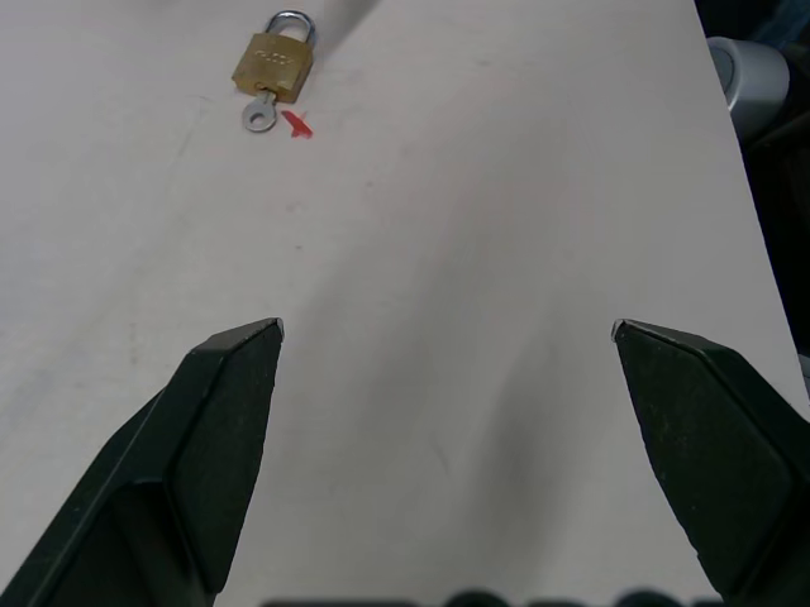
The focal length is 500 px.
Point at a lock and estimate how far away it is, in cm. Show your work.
Location: (276, 62)
Endpoints: (251, 41), (308, 70)
Span in pixels = √((308 - 251)² + (70 - 41)²) = 64 px
Actual span ≈ 2.4 cm
Distance from the camera = focal length · actual span / span in pixels = 500 · 2.4 / 64 = 18.8 cm
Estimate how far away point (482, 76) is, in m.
0.178
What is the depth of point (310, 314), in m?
0.144
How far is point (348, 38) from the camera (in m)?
0.181
